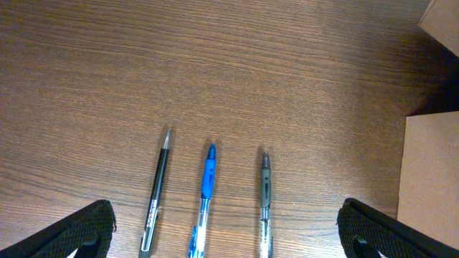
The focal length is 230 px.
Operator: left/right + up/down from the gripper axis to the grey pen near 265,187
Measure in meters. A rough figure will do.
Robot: It's 0.04 m to the right and 0.09 m down.
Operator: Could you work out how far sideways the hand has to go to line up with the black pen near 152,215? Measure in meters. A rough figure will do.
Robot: 0.08 m to the left, approximately.
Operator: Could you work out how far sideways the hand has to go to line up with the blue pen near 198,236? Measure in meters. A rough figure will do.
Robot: 0.03 m to the left, approximately.
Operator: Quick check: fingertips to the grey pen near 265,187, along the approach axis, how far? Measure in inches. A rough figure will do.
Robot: Roughly 5 in ahead of the tips.
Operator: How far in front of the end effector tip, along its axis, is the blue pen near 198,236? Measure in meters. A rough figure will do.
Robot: Still 0.10 m.
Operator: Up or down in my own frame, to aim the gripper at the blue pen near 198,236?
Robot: Move down.
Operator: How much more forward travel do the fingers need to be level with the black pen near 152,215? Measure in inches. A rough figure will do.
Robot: 4 in from the fingertips.
